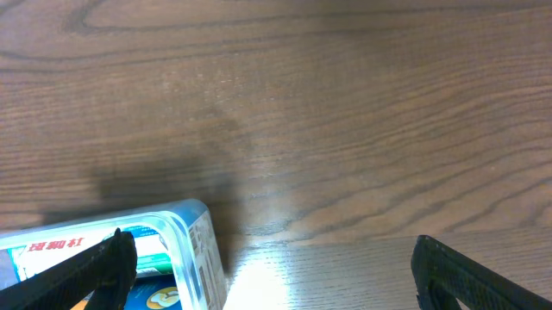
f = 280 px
Input: Which one's nearer, the spot at pixel <47, 240> or the spot at pixel <431, 268>?
Output: spot at pixel <431, 268>
